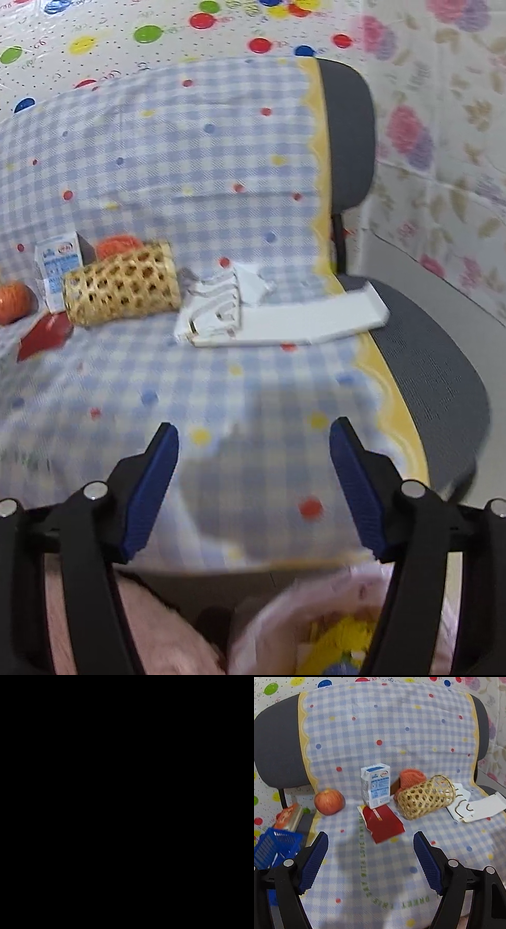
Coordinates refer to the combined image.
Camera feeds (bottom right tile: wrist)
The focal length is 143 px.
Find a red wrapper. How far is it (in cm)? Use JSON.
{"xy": [383, 824], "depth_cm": 32.8}
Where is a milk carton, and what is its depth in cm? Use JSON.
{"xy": [375, 786], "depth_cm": 35.9}
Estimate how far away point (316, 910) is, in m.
0.181
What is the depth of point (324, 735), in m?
0.335
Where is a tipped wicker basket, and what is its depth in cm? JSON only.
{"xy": [426, 800], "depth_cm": 29.5}
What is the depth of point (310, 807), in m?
0.545
